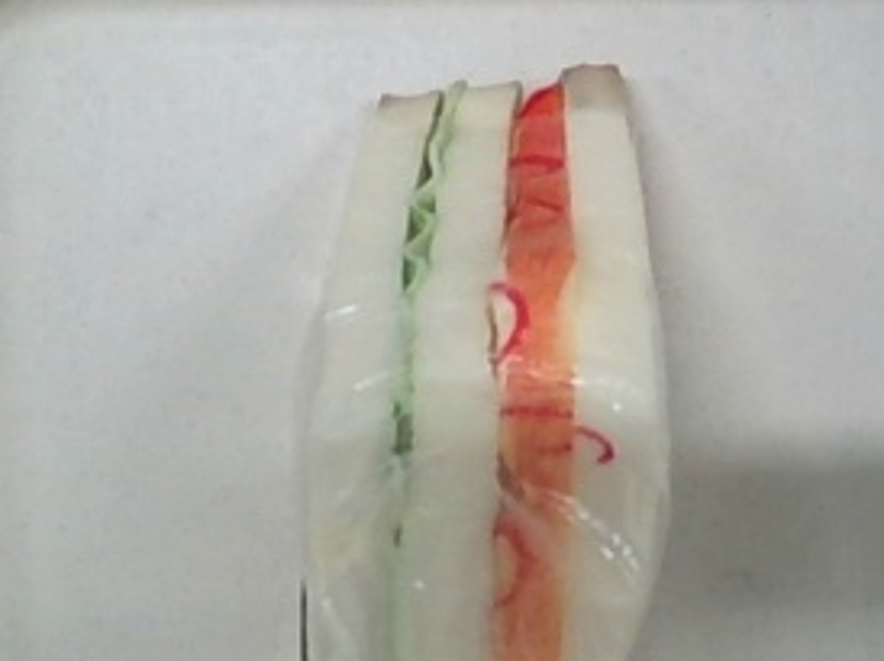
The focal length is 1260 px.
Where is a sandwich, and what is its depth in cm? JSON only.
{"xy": [485, 572], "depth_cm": 16.3}
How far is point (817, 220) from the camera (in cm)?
24.1
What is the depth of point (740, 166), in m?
0.240
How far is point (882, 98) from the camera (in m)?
0.238
